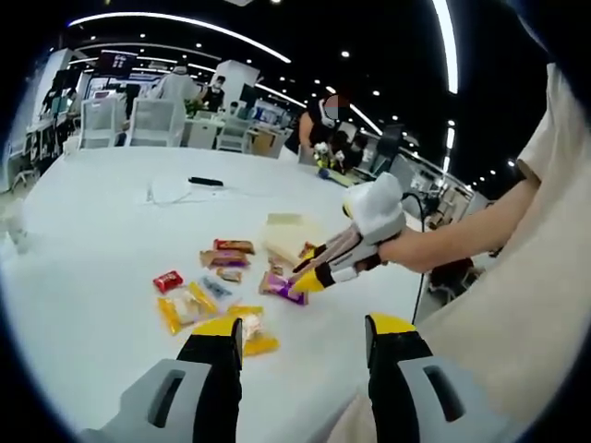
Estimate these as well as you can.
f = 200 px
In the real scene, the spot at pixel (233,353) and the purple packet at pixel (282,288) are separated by 24.3 centimeters, point to point.
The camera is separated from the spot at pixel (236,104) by 379.2 centimeters.
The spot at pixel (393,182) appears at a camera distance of 20.9 centimeters.
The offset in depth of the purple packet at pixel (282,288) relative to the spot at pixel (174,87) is -102.8 centimeters.
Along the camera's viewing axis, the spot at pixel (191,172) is 61.4 centimeters out.
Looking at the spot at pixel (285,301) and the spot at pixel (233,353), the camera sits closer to the spot at pixel (233,353).
